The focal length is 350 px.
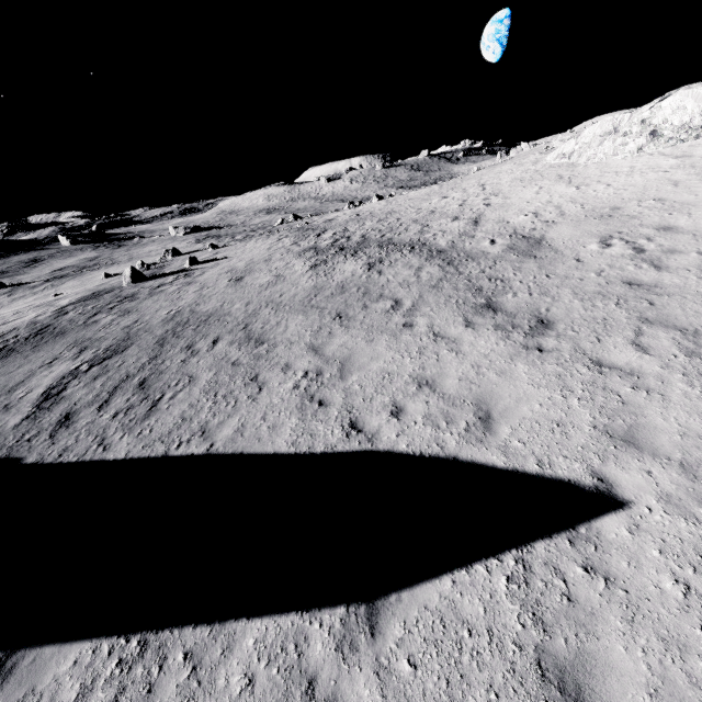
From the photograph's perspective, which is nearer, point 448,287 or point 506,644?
point 506,644

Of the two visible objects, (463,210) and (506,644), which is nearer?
(506,644)

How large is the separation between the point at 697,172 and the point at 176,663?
2368 centimetres

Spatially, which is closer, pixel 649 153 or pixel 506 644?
pixel 506 644

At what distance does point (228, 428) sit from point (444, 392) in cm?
557

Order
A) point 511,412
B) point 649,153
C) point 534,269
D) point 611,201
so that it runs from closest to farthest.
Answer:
1. point 511,412
2. point 534,269
3. point 611,201
4. point 649,153

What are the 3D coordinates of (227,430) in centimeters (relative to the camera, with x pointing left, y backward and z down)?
(317, -902, 204)

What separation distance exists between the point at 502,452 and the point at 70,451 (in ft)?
35.5

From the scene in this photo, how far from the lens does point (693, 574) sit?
15.1 ft

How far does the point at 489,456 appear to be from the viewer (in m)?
6.81

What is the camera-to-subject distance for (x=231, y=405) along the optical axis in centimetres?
986

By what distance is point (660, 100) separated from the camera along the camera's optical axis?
1898 centimetres

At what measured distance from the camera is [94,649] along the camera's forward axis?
5.40m

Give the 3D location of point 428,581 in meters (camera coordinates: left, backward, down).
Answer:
(-1.16, -5.25, 3.45)

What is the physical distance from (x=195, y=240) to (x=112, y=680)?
6331 cm

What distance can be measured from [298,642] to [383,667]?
123 centimetres

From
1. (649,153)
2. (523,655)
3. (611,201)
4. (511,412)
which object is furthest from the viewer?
(649,153)

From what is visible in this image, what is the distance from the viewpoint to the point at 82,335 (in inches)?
643

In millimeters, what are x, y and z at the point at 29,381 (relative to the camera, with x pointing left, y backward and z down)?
(12103, -13195, 1134)

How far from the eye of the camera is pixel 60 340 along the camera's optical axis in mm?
16156

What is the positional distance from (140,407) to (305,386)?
513cm

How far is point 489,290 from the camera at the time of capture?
12.3 metres

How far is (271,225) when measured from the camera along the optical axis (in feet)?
209
